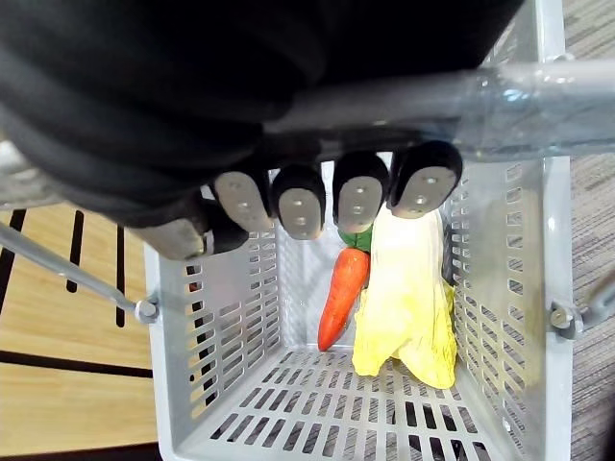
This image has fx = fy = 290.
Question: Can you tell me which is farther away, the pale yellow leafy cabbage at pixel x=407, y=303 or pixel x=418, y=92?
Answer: pale yellow leafy cabbage at pixel x=407, y=303

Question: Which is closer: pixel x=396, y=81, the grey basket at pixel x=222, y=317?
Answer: pixel x=396, y=81

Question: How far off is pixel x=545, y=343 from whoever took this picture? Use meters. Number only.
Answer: 0.135

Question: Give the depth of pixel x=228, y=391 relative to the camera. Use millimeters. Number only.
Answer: 268

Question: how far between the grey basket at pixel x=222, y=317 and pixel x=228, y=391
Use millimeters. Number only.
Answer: 68

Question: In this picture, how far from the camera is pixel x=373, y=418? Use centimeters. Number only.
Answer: 23.6

